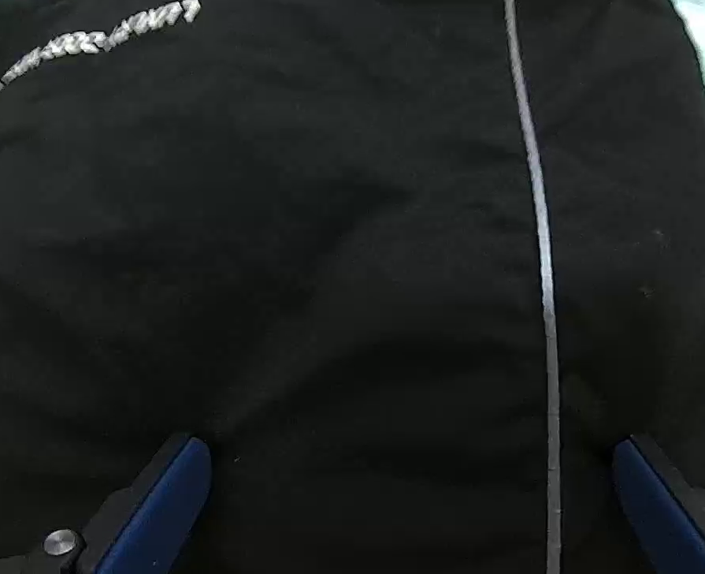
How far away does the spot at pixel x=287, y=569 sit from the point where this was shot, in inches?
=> 4.0 inches
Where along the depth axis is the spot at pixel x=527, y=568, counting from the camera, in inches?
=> 3.7 inches
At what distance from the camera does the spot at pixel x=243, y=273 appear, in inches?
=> 4.8 inches
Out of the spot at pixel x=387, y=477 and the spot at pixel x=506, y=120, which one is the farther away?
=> the spot at pixel x=506, y=120
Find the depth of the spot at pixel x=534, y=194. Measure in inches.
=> 4.8 inches
